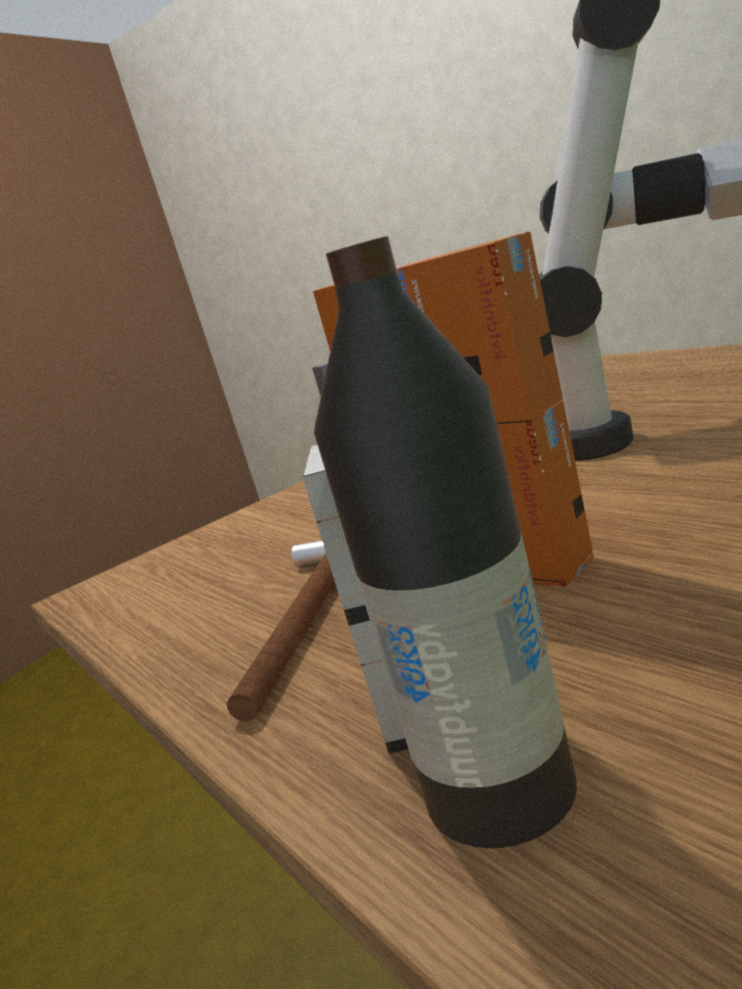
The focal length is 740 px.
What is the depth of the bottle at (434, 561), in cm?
37.2
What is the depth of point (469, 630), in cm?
35.1
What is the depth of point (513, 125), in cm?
279.8
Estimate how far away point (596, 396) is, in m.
0.929
